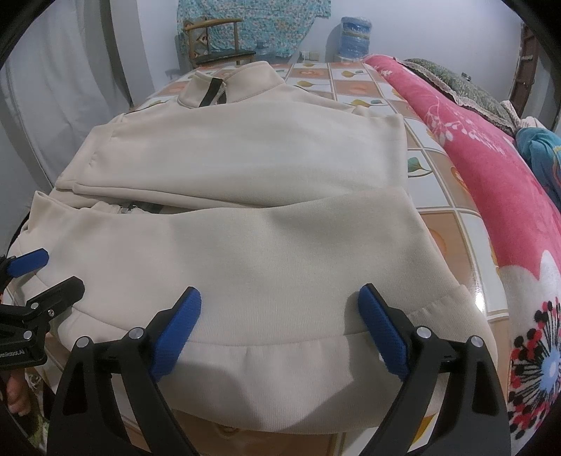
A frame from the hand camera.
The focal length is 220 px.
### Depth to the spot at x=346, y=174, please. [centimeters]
15.7 cm, roughly.

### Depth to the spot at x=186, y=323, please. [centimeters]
9.1 cm, roughly.

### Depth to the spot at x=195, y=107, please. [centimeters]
26.1 cm, roughly.

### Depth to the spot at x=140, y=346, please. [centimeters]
6.1 cm, roughly.

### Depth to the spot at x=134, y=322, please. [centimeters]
10.1 cm, roughly.

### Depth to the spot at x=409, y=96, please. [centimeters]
31.0 cm, roughly.

